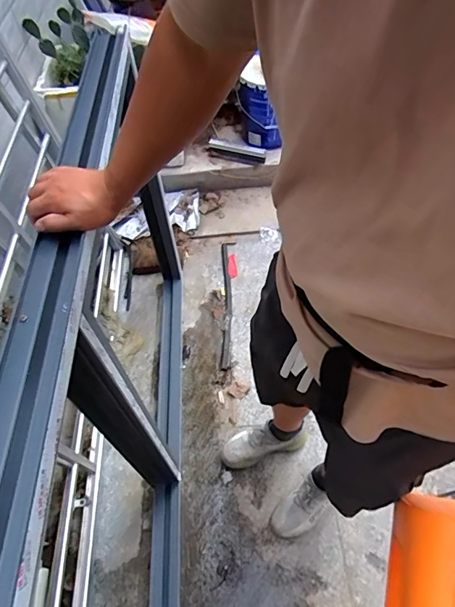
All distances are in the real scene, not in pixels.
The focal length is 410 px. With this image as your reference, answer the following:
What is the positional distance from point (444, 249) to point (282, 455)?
122.7 cm

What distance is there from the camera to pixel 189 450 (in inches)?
54.37

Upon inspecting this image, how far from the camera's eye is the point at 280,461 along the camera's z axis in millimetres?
1350

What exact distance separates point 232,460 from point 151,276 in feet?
2.859

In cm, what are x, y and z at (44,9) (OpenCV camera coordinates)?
(-94.2, -151.2, 212.5)

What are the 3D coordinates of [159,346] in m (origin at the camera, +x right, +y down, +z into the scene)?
(-0.269, 0.170, 1.624)

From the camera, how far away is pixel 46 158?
141.1cm

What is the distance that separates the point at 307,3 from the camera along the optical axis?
0.818 feet

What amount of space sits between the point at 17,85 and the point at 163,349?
3.363ft

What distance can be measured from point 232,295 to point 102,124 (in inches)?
41.28

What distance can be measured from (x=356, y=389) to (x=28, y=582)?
364mm

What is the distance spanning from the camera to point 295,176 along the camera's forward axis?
0.350 m

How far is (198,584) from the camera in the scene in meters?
1.180

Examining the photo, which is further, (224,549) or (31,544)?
(224,549)

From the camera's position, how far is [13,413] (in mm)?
464

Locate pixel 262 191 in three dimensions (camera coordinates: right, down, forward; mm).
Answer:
(178, -566, 2086)

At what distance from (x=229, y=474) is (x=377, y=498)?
706 mm

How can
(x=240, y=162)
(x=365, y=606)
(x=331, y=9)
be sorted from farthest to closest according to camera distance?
(x=240, y=162)
(x=365, y=606)
(x=331, y=9)

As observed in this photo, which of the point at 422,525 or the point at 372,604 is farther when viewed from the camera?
the point at 372,604

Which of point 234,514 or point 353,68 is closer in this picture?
point 353,68

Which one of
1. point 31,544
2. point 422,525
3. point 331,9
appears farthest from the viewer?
point 422,525

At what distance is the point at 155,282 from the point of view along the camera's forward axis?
5.938ft

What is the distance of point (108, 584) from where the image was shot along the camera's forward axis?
3.923 feet
